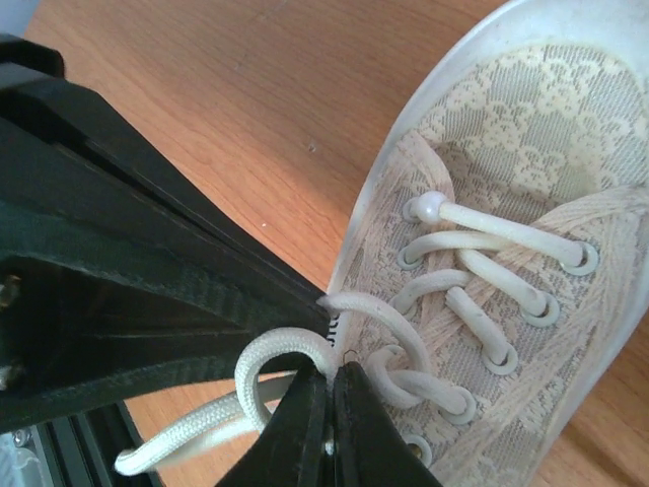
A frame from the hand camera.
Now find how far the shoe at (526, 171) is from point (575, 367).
About 60 mm apart.
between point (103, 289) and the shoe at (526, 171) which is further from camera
Probably the shoe at (526, 171).
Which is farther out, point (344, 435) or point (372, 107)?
Point (372, 107), it's more distant.
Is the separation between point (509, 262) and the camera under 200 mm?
yep
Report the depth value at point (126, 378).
Estimated at 87 mm.
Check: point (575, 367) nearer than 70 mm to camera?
nope
